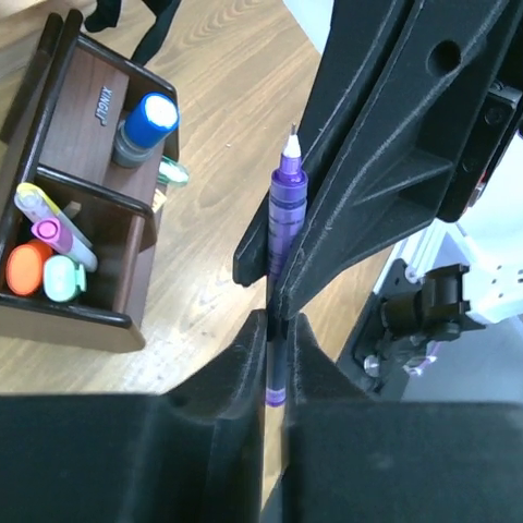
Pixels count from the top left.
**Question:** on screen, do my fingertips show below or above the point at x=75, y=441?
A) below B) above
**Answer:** B

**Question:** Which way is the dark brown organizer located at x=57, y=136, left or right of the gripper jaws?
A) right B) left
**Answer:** B

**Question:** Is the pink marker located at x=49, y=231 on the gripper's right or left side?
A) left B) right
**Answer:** A

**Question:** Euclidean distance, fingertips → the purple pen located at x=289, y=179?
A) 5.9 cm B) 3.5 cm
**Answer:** A

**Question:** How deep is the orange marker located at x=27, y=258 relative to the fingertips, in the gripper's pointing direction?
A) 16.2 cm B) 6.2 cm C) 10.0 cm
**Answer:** B

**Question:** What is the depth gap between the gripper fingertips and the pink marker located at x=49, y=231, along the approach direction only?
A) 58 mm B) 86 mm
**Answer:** A

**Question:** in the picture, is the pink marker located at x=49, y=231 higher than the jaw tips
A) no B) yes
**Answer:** B

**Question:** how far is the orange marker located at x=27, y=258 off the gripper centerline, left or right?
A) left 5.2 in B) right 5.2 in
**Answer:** A

